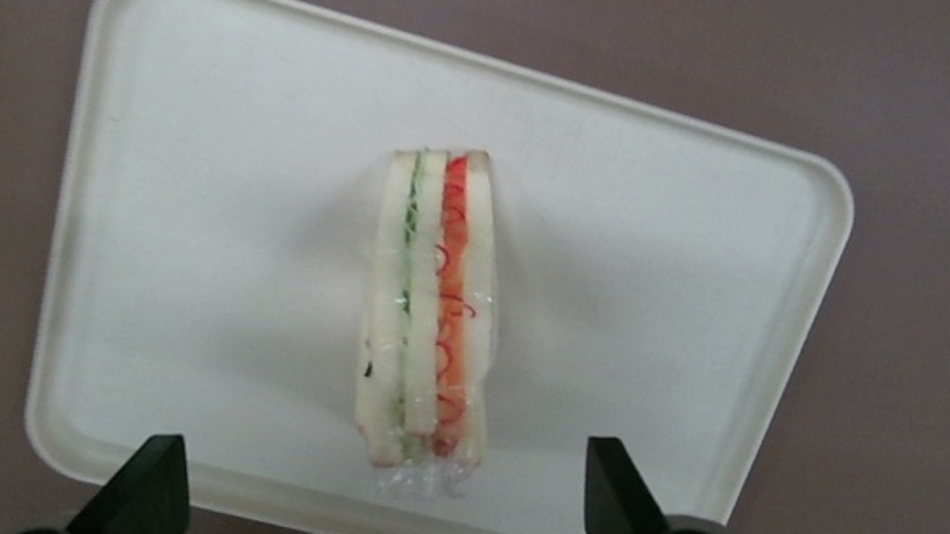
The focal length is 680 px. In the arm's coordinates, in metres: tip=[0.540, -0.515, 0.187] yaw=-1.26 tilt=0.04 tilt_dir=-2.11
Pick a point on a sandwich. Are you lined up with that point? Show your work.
Sandwich: pixel (429, 308)
Spot straight below the gripper: (403, 296)
Error right in the image ≈ 0.011 m
Error up in the image ≈ -0.004 m
Image right, in the arm's axes = (cos(yaw), sin(yaw)) = (cos(-1.26), sin(-1.26)) = (0.306, -0.952)
Image up, in the arm's axes = (-sin(yaw), cos(yaw)) = (0.952, 0.306)
Move = error right × image right + error up × image up = 0.011 × (0.306, -0.952) + (-0.004) × (0.952, 0.306) = (0.000, -0.012) m
Goal = tip + move = (0.540, -0.515) + (0.000, -0.012) = (0.540, -0.527) m
Distance to move = √(0.000² + (-0.012)²) = 0.012 m
Lined up (within 0.02 m)? 0.012 < 0.02, so yes
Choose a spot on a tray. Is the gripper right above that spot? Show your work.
Tray: pixel (213, 239)
Spot straight below the gripper: (403, 296)
Error right in the image ≈ -0.096 m
Error up in the image ≈ 0.013 m
Image right, in the arm's axes = (cos(yaw), sin(yaw)) = (cos(-1.26), sin(-1.26)) = (0.306, -0.952)
Image up, in the arm's axes = (-sin(yaw), cos(yaw)) = (0.952, 0.306)
Move = error right × image right + error up × image up = -0.096 × (0.306, -0.952) + 0.013 × (0.952, 0.306) = (-0.017, 0.095) m
Goal = tip + move = (0.540, -0.515) + (-0.017, 0.095) = (0.523, -0.420) m
Distance to move = √((-0.017)² + 0.095²) = 0.097 m
Lined up (within 0.02 m)? 0.097 ≥ 0.02, so no
